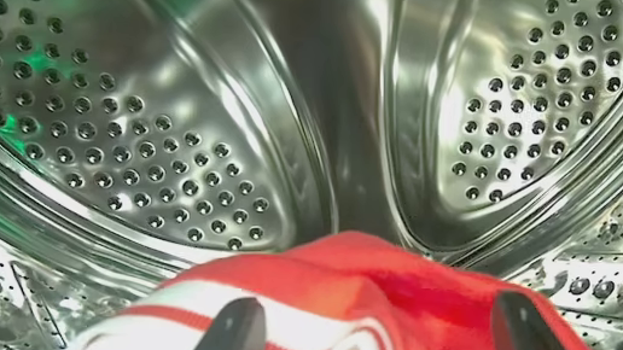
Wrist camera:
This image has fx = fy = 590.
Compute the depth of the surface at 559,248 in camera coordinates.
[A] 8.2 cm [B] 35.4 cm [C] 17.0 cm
B
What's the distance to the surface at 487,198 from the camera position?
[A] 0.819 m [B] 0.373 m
B
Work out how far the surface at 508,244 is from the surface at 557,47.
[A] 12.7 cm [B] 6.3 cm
A
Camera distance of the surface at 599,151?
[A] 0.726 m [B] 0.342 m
B
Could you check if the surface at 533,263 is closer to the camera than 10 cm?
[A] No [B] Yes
A
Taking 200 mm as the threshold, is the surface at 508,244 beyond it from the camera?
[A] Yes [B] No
A
